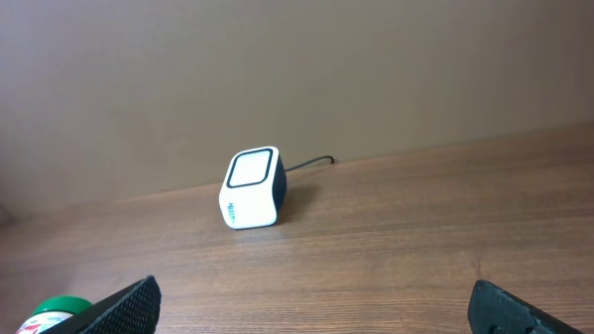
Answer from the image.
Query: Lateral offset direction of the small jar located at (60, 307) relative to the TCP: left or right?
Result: Should be left.
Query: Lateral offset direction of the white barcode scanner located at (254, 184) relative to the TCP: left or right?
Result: Should be left.
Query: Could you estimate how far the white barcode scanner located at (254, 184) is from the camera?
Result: I'd say 19.3 in.
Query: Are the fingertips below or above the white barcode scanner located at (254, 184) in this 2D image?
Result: In the 2D image, the fingertips are below the white barcode scanner located at (254, 184).
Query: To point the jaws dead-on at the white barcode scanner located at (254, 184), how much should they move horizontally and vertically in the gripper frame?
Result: The gripper should go 3.7 in to the left and 5.6 in down.
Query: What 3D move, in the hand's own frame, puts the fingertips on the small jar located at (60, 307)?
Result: In the gripper frame, the offset from the fingertips to the small jar located at (60, 307) is 10.6 in to the left, 7.6 in down and 6.9 in forward.
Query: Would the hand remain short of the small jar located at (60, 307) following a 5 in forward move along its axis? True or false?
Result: True
